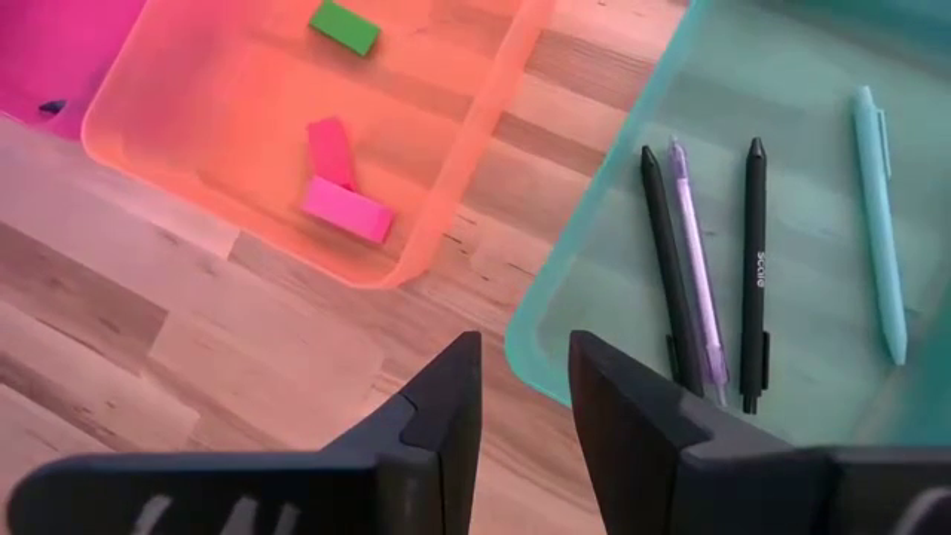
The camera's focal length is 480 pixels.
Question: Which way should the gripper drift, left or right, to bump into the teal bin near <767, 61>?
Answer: right

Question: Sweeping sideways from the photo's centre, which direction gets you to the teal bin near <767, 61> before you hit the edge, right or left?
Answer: right

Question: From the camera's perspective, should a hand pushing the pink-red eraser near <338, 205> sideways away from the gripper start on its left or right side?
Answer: right

